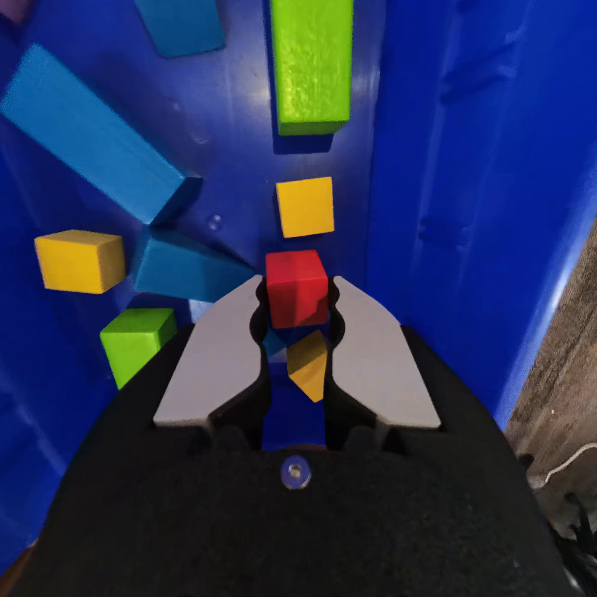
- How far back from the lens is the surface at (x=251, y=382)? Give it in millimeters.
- 71 millimeters
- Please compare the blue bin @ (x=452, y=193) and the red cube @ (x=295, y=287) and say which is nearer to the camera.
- the blue bin
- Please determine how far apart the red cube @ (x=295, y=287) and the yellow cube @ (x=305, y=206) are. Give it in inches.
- 1.6 inches
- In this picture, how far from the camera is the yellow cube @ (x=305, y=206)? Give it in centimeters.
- 12.1 centimeters
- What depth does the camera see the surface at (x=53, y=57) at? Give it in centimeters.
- 8.8 centimeters
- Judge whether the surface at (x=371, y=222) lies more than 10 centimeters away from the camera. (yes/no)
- yes
